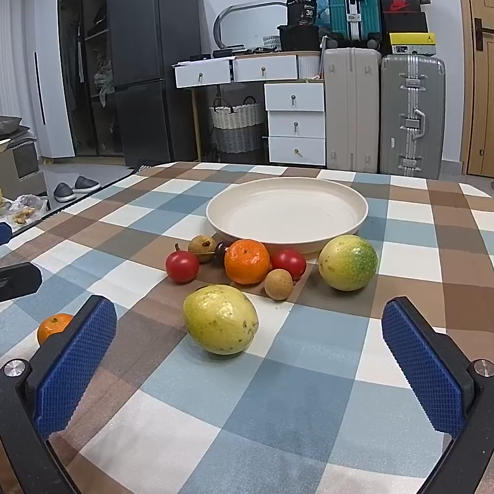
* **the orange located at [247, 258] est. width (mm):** 45
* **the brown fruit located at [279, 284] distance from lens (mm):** 287
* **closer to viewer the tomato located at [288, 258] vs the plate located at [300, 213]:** tomato
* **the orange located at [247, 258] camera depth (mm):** 309
